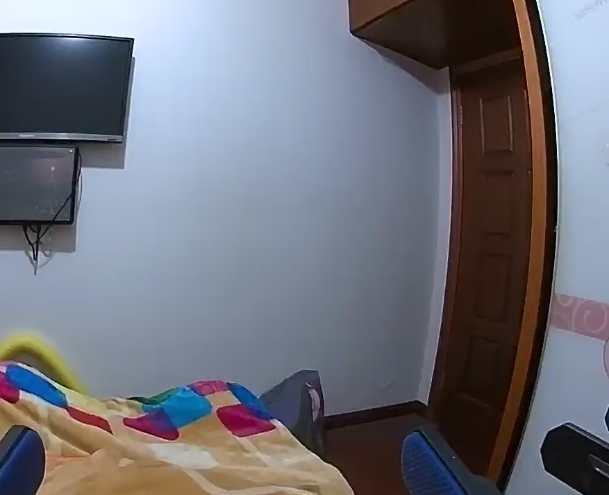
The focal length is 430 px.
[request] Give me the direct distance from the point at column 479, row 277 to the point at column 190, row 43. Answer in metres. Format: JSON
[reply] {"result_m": 1.77}
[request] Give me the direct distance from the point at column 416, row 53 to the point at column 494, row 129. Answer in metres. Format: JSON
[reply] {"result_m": 0.59}
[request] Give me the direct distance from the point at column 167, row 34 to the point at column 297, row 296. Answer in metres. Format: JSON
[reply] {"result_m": 1.29}
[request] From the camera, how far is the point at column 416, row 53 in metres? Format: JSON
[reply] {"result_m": 2.20}
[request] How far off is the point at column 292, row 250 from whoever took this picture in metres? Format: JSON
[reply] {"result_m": 1.91}
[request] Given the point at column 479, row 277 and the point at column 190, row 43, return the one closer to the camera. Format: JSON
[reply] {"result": "point at column 190, row 43"}
